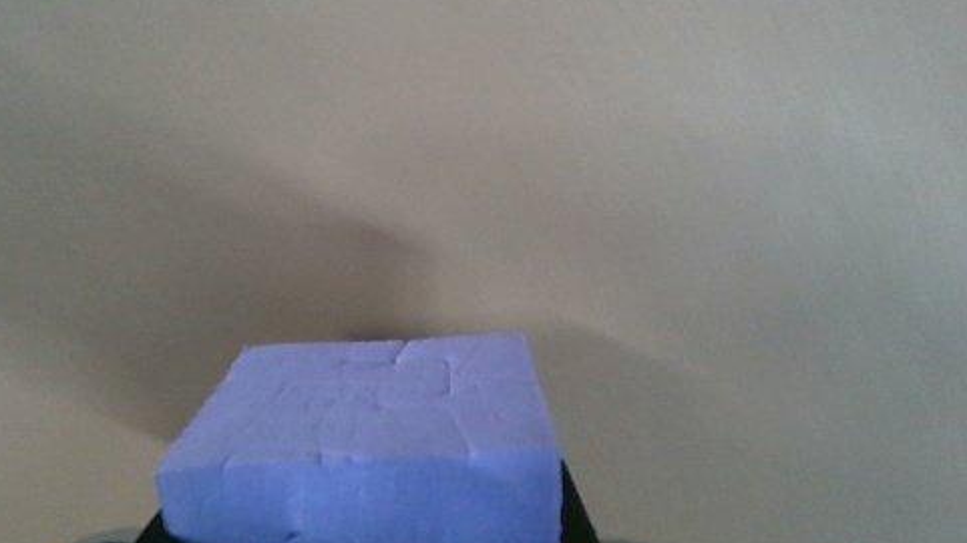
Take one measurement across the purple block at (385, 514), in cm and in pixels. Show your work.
Actual span ≈ 5.8 cm
Endpoints: (163, 514), (557, 514)
Span in the image = 557 - 163 = 394 px
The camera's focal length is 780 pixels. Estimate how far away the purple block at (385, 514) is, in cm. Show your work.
Distance from the camera = focal length · actual span / span in the image = 780 · 5.8 / 394 = 11.5 cm
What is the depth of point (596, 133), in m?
0.194
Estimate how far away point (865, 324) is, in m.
0.207
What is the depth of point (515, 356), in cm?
15.2
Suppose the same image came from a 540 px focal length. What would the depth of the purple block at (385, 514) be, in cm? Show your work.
Distance from the camera = focal length · actual span / span in the image = 540 · 5.8 / 394 = 7.9 cm
